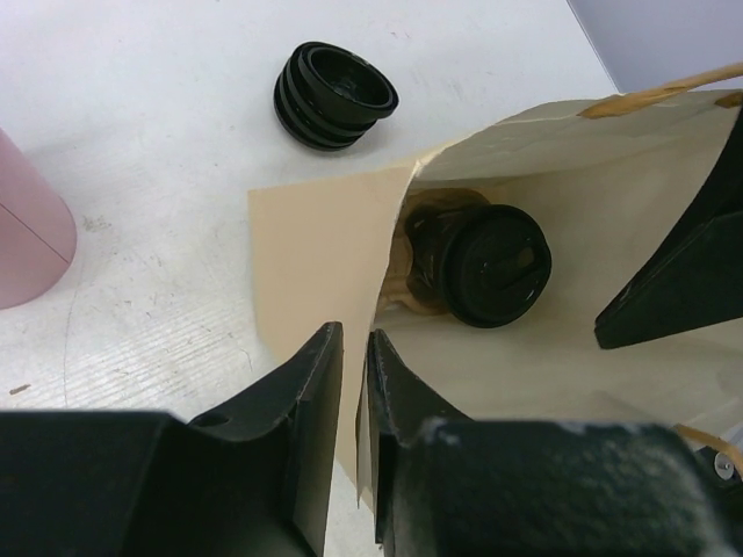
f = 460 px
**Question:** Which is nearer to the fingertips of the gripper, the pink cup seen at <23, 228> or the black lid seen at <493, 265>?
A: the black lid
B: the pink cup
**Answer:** A: the black lid

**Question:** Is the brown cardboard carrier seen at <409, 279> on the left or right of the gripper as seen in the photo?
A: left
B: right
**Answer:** B: right

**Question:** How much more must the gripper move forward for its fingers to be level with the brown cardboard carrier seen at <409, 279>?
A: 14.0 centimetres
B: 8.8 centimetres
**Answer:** A: 14.0 centimetres

